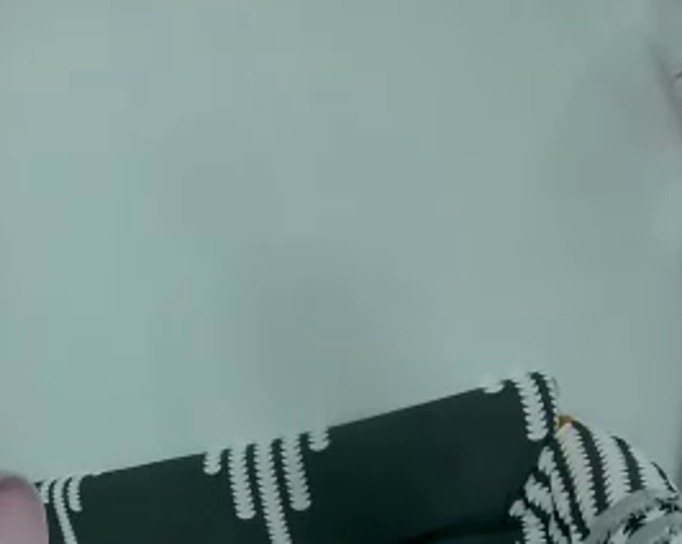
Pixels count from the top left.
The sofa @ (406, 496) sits 80 centimeters from the camera.
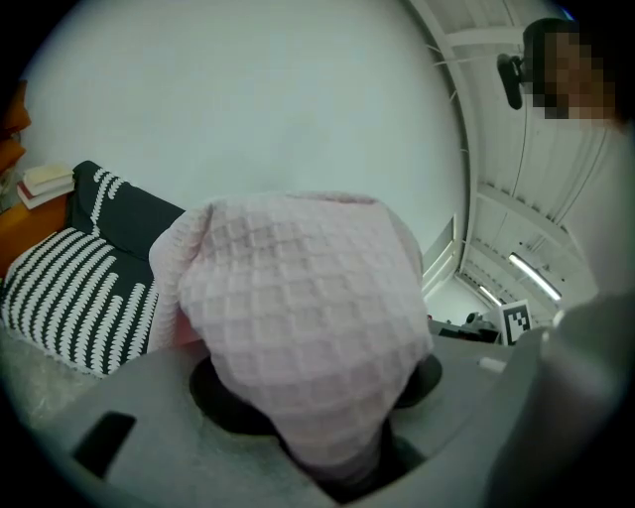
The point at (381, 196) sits 109 centimeters from the camera.
